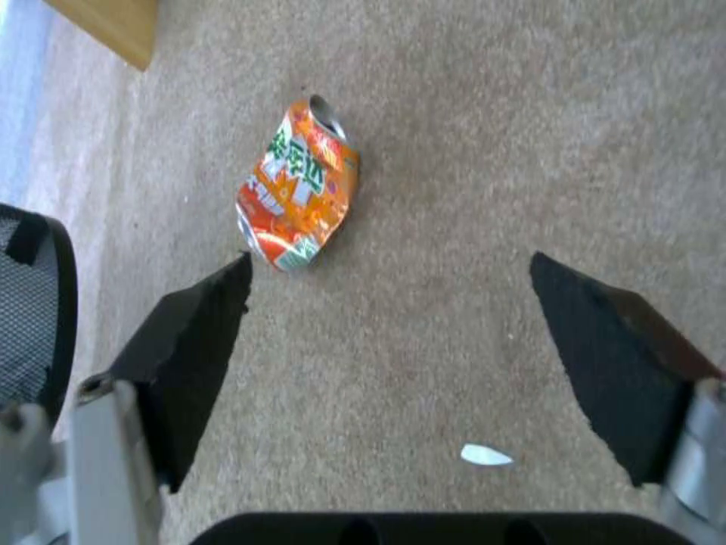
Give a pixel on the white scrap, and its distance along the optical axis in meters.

(487,456), 0.22 m

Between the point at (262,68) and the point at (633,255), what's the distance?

0.37 m

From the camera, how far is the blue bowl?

I don't see any blue bowl in this image.

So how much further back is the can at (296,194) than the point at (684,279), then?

It's 0.12 m deeper.

